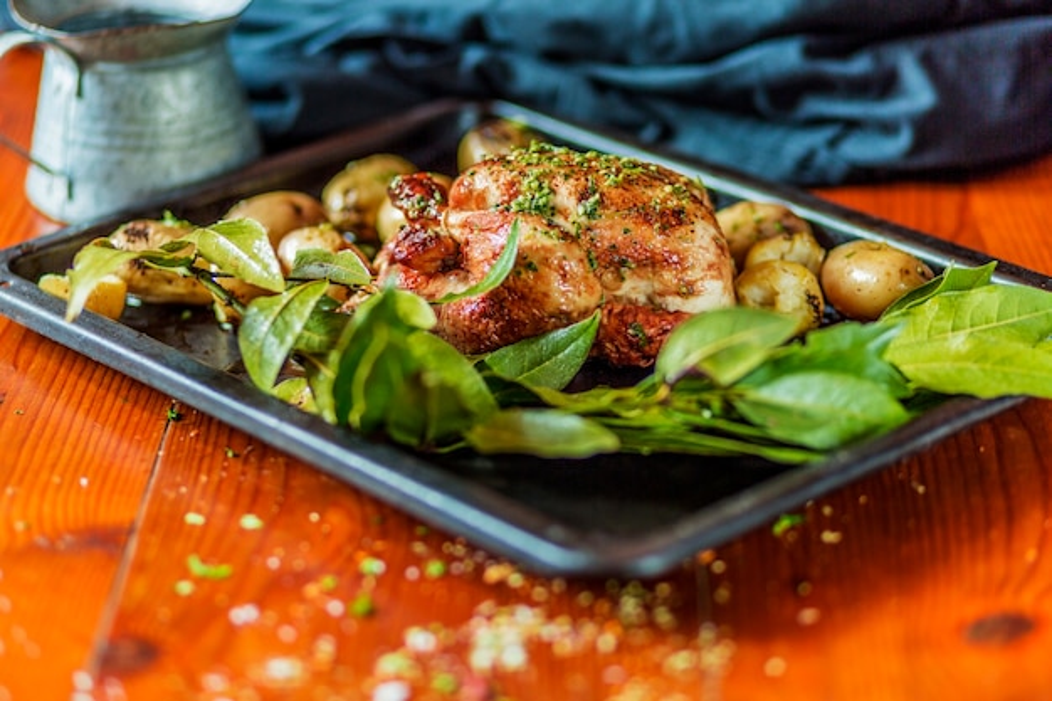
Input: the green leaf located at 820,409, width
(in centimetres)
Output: 3.2 cm
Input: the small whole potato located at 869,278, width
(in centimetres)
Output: 3.7 cm
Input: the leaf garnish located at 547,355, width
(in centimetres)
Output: 2.4 cm
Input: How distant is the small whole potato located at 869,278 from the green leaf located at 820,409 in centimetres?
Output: 18.2 cm
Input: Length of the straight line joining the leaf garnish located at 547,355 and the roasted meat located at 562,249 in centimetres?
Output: 5.1 cm
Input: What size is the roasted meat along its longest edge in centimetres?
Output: 15.4 cm
